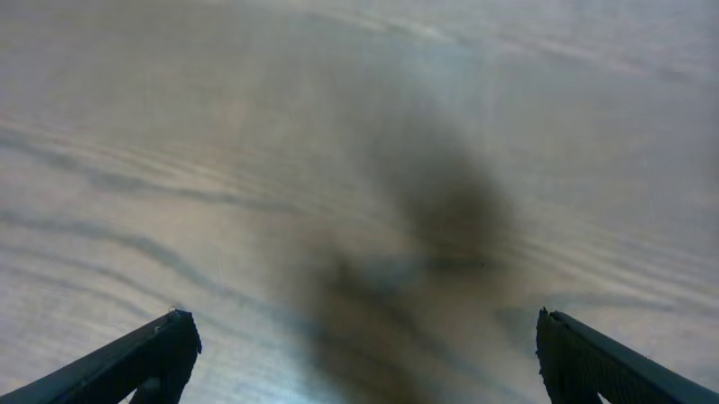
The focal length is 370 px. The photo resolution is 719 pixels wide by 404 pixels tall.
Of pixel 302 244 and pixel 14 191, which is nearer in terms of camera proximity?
pixel 302 244

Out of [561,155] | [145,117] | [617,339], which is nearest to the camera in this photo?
[617,339]

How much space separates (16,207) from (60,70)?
131 mm

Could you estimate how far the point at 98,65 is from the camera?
31.8cm

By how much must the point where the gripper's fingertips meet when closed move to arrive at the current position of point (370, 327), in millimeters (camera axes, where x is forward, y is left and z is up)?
(125, -6, -41)

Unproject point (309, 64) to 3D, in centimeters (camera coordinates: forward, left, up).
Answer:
(30.5, 4.4, 11.6)

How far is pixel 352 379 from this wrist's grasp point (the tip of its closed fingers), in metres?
0.133

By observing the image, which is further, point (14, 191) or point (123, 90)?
point (123, 90)

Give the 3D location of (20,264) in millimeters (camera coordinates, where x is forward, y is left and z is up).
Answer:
(247, 233, -42)

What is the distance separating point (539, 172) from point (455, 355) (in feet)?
0.452

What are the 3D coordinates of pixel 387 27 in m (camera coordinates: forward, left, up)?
(0.319, -0.021, 0.154)

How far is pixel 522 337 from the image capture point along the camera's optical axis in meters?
0.213

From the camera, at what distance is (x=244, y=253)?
0.242 meters

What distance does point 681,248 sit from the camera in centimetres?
22.8

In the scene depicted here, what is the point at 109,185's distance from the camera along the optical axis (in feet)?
0.878

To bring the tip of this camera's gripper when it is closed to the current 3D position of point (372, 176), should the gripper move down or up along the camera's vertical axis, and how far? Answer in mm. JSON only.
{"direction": "up", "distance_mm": 53}

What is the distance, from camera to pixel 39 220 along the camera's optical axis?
25.9 cm

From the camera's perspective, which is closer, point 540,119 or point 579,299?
point 579,299

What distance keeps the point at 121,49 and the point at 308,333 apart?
0.991 ft

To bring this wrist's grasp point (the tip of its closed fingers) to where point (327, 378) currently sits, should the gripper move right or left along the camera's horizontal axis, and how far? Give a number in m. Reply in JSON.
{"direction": "left", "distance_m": 0.019}

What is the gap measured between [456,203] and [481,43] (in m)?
0.151

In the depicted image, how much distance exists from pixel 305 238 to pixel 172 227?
9.4cm

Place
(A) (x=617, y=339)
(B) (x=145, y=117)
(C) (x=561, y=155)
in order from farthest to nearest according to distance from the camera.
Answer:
1. (B) (x=145, y=117)
2. (C) (x=561, y=155)
3. (A) (x=617, y=339)

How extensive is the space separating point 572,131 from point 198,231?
27.7 centimetres

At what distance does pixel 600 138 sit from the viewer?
0.263m

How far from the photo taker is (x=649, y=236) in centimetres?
23.3

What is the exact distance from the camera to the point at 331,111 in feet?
0.933
